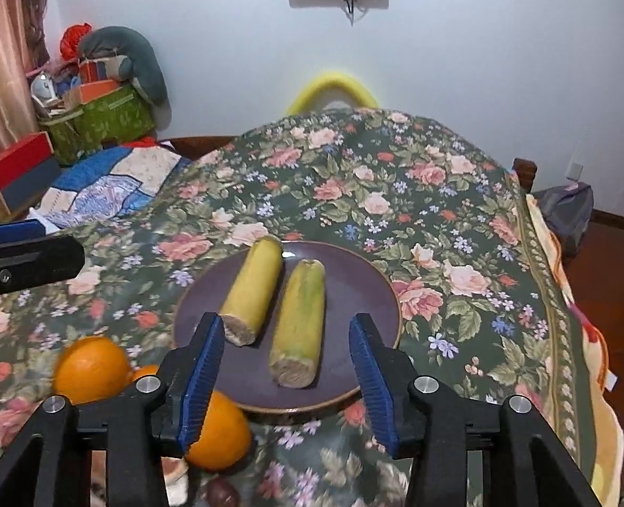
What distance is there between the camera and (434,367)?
242mm

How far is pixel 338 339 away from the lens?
0.260 meters

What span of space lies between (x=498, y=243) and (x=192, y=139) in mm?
910

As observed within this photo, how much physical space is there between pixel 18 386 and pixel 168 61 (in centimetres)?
166.4

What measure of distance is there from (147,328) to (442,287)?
291 mm

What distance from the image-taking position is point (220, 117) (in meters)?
1.519

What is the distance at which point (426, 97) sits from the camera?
1253mm

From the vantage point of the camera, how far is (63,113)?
114.1cm

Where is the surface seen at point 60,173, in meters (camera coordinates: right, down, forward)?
(-0.889, -0.283, 0.892)

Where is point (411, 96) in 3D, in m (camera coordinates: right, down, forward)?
(0.444, -0.674, 1.271)

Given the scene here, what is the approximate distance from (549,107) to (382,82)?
2.658 feet

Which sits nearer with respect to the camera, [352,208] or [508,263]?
[508,263]

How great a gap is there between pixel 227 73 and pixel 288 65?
1.010 feet

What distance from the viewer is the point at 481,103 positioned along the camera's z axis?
119.7cm

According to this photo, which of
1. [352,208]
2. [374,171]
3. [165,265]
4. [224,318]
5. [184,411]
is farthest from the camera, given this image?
[374,171]

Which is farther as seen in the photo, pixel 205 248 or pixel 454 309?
pixel 205 248

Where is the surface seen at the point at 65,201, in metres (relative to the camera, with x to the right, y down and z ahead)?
(-0.725, -0.151, 0.762)

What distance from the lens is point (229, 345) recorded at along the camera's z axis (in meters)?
0.265

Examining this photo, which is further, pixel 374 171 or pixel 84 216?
pixel 84 216

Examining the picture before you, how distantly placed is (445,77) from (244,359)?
1.390m

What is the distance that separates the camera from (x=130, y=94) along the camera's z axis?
4.400ft

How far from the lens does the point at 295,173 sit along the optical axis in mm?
499

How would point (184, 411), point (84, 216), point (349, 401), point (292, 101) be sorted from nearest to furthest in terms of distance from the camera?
point (184, 411) < point (349, 401) < point (84, 216) < point (292, 101)
